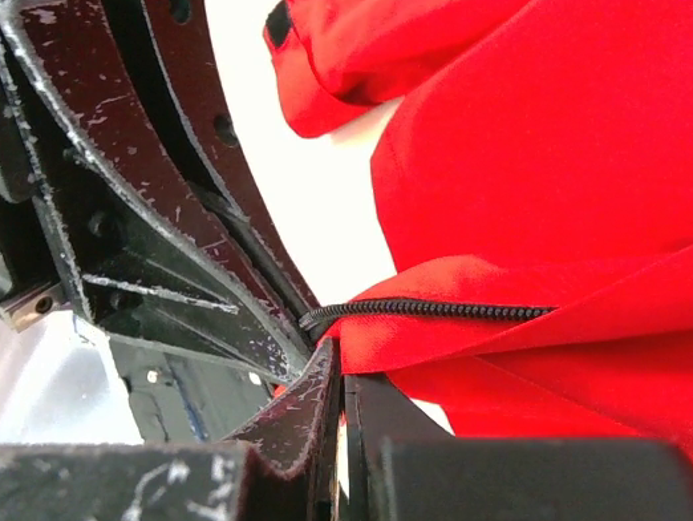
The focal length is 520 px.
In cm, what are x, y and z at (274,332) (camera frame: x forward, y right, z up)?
(14.7, -2.0, -2.0)

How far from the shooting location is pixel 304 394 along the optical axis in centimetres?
10.3

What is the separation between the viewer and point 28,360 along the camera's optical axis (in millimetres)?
524

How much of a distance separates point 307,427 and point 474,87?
0.174 meters

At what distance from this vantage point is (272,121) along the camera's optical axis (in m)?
0.384

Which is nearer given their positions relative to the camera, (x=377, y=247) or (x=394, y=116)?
(x=394, y=116)

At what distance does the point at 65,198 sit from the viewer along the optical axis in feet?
0.447

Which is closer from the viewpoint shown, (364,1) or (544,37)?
(544,37)

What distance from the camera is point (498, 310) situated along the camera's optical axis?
0.134 meters

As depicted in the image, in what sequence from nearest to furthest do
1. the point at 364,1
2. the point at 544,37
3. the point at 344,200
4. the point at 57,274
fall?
the point at 57,274 → the point at 544,37 → the point at 364,1 → the point at 344,200

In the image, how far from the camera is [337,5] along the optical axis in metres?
0.286

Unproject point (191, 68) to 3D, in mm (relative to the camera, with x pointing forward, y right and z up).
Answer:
(140, -41, 51)

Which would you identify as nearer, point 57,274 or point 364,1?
point 57,274

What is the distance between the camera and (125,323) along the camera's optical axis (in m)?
0.170

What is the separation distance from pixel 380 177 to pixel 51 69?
0.171 m

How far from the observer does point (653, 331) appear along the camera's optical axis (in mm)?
137

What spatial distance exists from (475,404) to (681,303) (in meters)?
0.063

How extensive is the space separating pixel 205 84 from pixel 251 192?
0.103ft

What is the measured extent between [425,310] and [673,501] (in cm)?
10.4

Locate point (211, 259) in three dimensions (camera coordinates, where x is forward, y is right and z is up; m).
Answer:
(0.139, -0.036, 0.000)

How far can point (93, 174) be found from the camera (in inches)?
5.45

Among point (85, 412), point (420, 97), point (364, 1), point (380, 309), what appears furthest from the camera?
point (85, 412)

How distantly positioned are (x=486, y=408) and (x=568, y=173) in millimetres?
101
